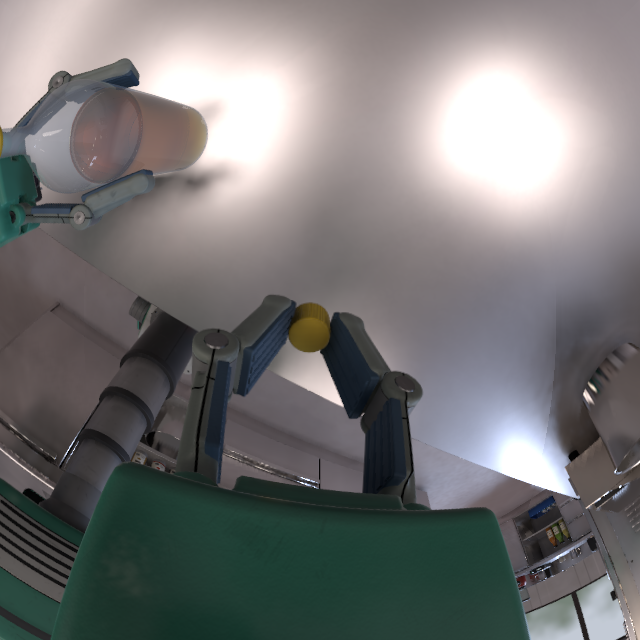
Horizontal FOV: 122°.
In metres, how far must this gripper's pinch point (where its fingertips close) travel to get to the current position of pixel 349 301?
0.166

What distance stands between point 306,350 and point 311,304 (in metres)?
0.020

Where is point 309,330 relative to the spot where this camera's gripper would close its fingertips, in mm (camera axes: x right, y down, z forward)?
(1, -3, -3)

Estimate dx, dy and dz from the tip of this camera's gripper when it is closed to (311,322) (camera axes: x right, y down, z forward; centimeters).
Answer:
(0.2, -0.7, -0.5)

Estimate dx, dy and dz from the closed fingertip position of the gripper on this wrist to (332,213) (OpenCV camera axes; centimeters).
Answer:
(1.6, -9.8, 11.8)

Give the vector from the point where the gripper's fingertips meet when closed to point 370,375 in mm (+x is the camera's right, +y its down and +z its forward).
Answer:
(22, 11, -28)

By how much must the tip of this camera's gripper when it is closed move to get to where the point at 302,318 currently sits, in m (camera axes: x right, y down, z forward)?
(-0.002, -0.008, -0.005)

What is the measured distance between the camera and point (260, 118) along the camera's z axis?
203 millimetres

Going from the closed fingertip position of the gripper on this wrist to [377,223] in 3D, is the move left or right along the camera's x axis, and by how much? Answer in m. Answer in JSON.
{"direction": "right", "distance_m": 0.055}

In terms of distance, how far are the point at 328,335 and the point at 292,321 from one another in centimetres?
1.6

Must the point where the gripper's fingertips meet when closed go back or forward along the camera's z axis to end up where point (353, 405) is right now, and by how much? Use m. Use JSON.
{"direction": "back", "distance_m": 0.022}

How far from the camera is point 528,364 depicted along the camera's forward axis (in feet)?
1.094

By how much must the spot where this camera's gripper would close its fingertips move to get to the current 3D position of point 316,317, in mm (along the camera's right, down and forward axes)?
(4, -9, -4)

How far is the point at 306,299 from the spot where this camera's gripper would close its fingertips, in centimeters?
16.2

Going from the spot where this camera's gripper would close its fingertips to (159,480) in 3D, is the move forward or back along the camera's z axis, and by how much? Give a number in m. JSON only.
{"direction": "back", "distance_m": 0.091}

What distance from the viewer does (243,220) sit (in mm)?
247

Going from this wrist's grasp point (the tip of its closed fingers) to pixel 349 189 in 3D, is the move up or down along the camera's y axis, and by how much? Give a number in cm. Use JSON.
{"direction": "up", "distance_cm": 11.7}

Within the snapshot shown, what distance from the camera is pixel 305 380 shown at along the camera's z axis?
337 millimetres

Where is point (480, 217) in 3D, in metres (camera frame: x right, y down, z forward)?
(0.150, -0.096, 0.243)

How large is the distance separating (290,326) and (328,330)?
0.016 metres
